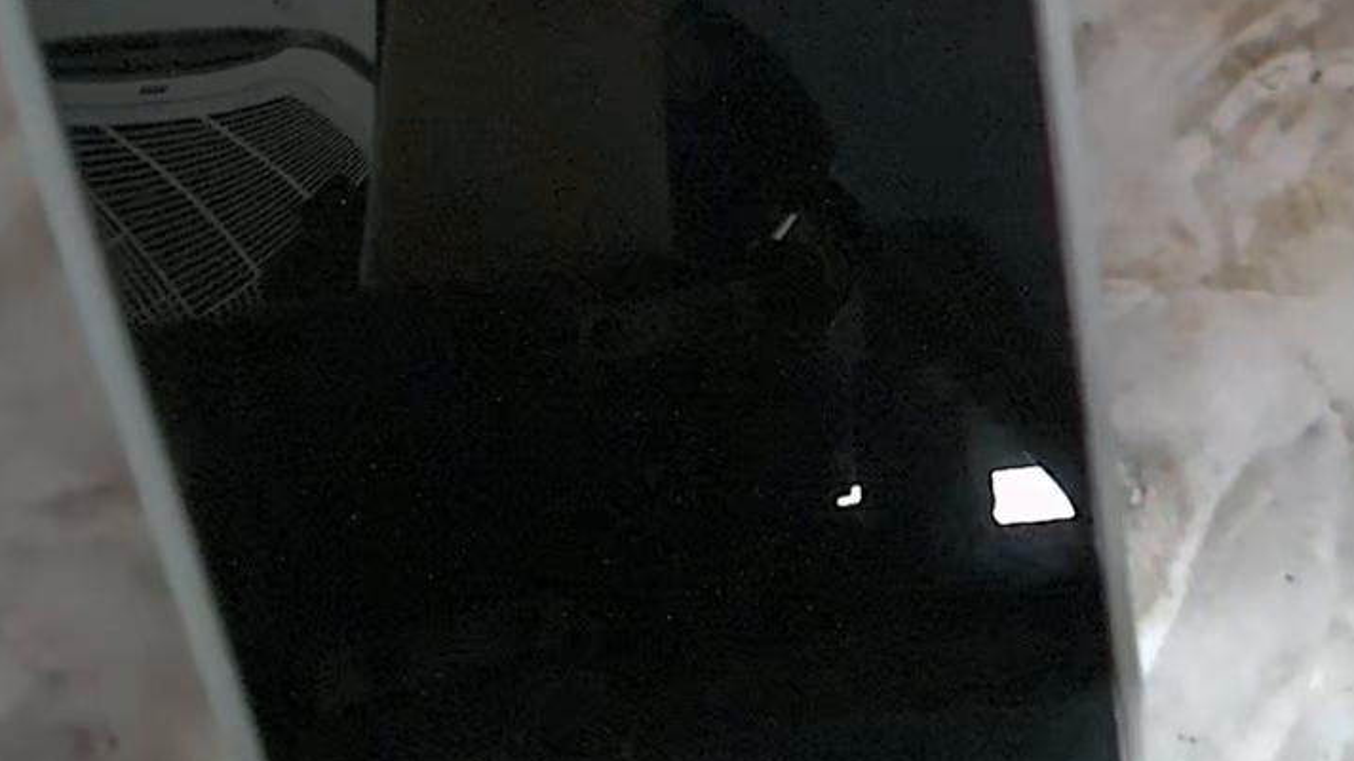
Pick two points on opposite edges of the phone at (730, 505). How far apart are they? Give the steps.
Actual size ≈ 7.4 cm
Opposite edges: (179, 596), (1091, 447)
Apparent size = √((1091 − 179)² + (596 − 447)²) = 924 px
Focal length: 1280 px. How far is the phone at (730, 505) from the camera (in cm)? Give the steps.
Depth = focal length × actual size / apparent size = 1280 × 7.4 / 924 = 10.3 cm
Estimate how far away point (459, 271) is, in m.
0.097
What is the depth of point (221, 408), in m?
0.094
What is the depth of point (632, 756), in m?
0.111
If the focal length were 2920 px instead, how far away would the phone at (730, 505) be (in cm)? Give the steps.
Depth = focal length × actual size / apparent size = 2920 × 7.4 / 924 = 23.4 cm
